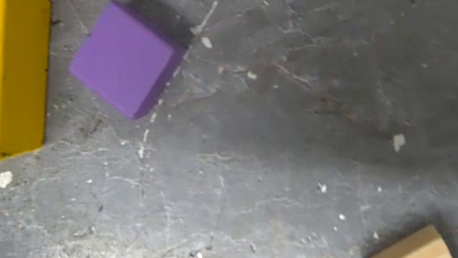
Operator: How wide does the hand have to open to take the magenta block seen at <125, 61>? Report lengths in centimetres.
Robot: 3.2 centimetres
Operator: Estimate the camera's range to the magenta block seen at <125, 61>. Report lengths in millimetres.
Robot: 164 millimetres
